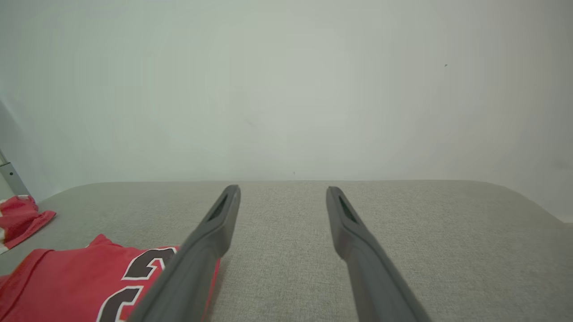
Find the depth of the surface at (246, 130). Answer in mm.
Around 694 mm.
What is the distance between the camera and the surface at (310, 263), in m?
Approximately 0.244 m.
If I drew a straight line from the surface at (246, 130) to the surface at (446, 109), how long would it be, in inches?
Close to 22.3 in.
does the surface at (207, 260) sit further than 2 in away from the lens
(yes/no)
Yes.
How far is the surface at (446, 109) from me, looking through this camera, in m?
About 0.578 m from the camera.
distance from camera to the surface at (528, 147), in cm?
About 58.0 cm from the camera.
